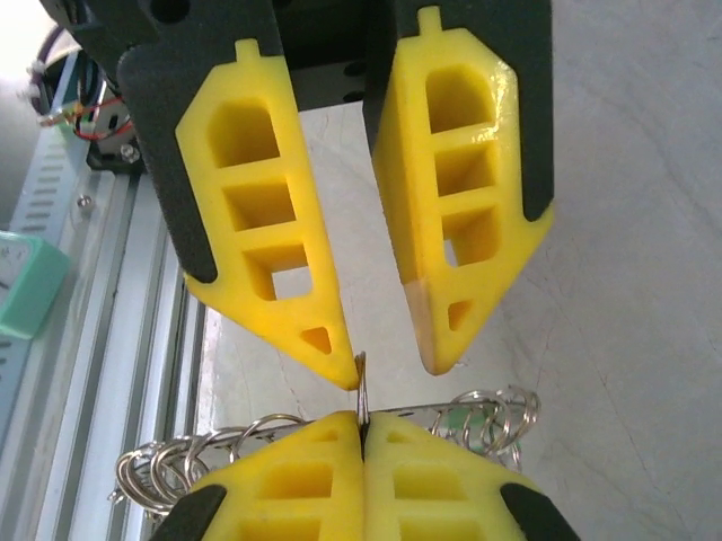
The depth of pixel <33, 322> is 28 centimeters.
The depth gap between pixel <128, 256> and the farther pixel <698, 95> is 7 centimeters.
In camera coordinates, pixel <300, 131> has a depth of 7 centimeters.
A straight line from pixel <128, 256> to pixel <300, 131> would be 28 centimeters long.
